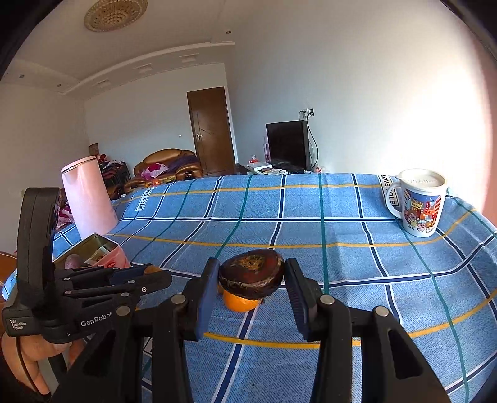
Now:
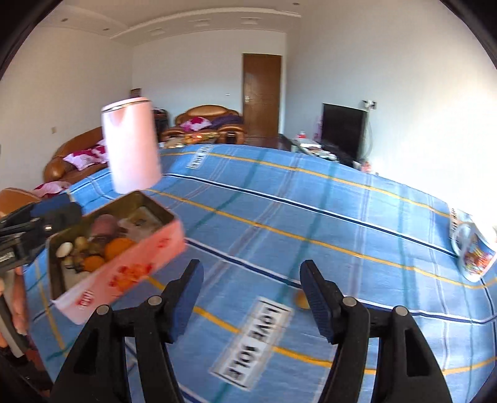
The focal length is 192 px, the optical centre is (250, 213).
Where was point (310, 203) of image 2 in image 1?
[229, 215]
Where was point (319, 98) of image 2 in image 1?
[264, 119]
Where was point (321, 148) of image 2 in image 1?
[272, 167]
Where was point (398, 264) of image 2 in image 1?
[316, 245]
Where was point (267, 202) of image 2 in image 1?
[194, 223]
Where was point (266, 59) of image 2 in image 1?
[209, 93]
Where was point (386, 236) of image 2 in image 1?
[305, 224]
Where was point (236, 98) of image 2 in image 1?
[188, 137]
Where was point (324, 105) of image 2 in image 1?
[267, 126]
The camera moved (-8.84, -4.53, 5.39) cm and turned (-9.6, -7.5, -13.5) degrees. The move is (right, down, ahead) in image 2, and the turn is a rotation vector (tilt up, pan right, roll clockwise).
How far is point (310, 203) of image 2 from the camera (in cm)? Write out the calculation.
In image 1: (229, 215)
Lens distortion: small
Corrected for the turn = (229, 215) rotated by (9.6, 7.5, 13.5) degrees = (258, 181)
Disparity in x = 258 − 310 = -52 px
Pixels from centre = 258 − 250 = 8 px
Depth = (focal length × move right − pixels from centre × move ahead) ÷ disparity = (192 × (-8.84) − 8 × 5.39) ÷ (-52) = (-1697.28 − 43.12) ÷ (-52) = -1740.4 ÷ (-52) = 33.5 cm
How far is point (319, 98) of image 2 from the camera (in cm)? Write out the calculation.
In image 1: (264, 119)
Lens distortion: too large to triangulate
Depth by eye ≈ 212.9 cm
